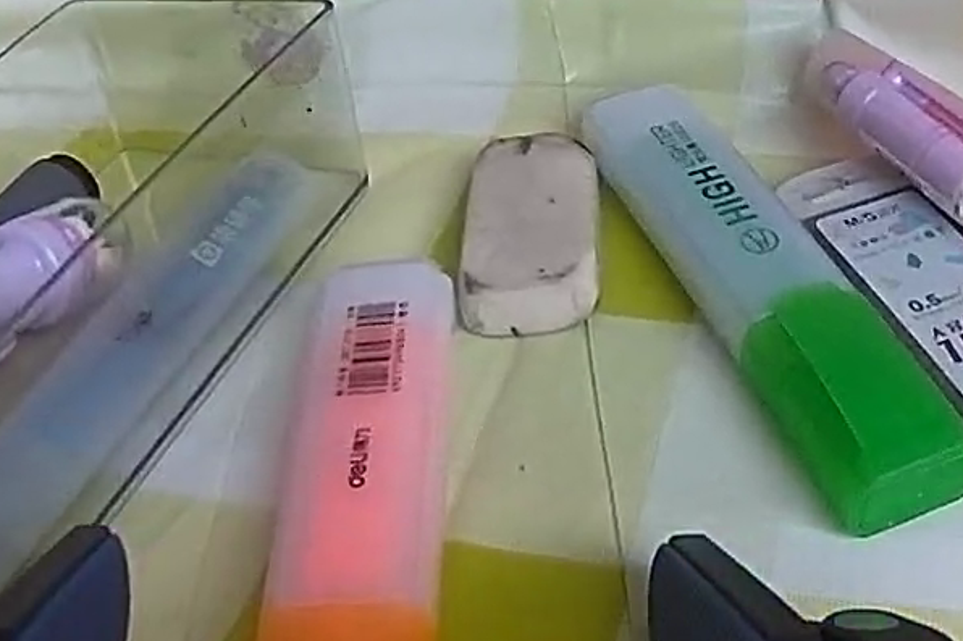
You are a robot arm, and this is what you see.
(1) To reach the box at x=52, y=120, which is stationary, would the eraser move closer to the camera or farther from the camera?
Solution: farther
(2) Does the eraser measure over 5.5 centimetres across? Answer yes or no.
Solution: no
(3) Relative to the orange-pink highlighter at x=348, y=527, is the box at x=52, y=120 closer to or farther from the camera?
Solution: farther
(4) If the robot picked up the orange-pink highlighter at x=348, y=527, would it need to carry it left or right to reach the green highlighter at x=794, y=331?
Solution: right
